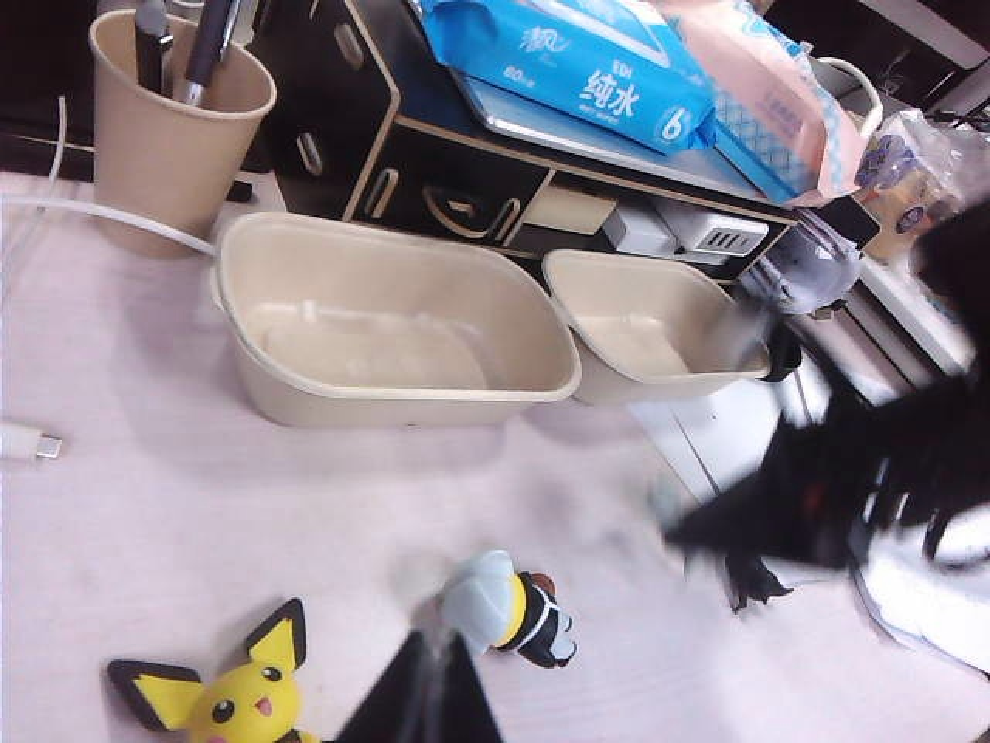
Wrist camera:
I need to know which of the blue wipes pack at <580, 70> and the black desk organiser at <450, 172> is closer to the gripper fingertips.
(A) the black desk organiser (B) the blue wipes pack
A
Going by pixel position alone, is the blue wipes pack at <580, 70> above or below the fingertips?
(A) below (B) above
B
